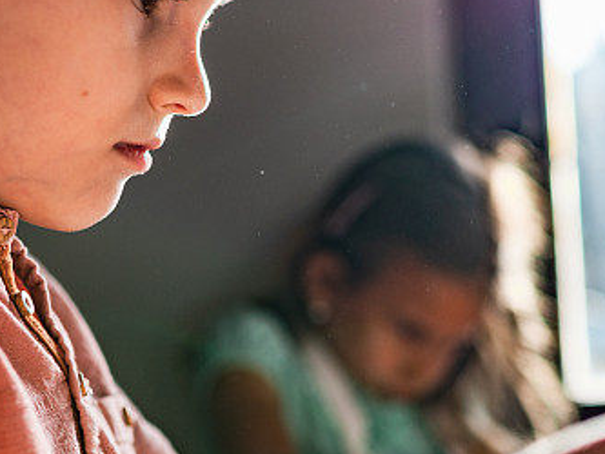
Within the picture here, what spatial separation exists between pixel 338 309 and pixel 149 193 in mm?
472

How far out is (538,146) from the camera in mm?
1653

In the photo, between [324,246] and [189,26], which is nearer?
[189,26]

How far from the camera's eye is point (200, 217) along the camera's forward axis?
1.33m

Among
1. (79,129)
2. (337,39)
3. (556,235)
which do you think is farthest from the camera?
(556,235)

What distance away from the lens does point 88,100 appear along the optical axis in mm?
504

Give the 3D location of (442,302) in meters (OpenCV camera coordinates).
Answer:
(0.19, 0.10, 1.62)

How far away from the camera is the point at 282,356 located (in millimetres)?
1579

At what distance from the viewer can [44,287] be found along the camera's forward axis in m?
0.56

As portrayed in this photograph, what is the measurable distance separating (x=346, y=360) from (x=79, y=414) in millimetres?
1147

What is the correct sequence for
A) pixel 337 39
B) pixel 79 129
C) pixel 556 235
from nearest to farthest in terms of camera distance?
pixel 79 129
pixel 337 39
pixel 556 235

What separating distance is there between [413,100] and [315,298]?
0.98 feet

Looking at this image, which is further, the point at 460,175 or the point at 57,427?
the point at 460,175

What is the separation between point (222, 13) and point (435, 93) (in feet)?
2.94

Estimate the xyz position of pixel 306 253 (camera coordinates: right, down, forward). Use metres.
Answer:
(0.01, 0.04, 1.60)

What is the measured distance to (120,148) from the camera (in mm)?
537

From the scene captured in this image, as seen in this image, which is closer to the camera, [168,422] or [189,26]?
[189,26]

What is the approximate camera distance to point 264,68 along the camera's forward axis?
1.27 m

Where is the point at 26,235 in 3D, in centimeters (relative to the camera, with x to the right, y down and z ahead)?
(-27, 1, 121)

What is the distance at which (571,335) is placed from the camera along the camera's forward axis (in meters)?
1.63

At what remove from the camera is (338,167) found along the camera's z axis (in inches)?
62.4

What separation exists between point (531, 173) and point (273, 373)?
0.45 metres

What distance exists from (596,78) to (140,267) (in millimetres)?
693
